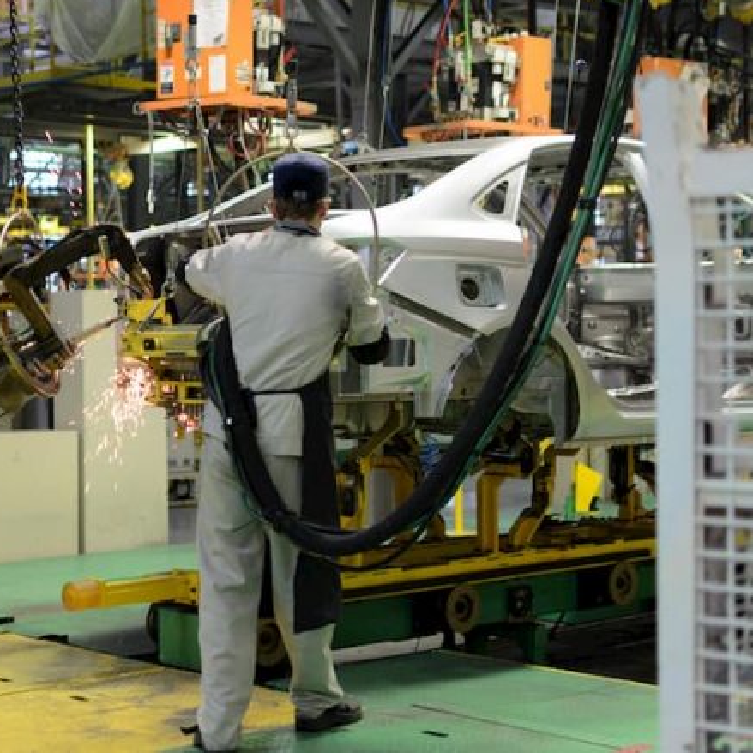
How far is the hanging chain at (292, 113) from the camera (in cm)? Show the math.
Edges: (292, 69), (291, 147)
Physical span ≈ 36.0 cm
Span in the image = √((292 − 291)² + (147 − 69)²) = 78 px
Focal length ≈ 1560 px
Distance from the camera = focal length × physical span / span in the image = 1560 × 36.0 / 78 = 720.0 cm
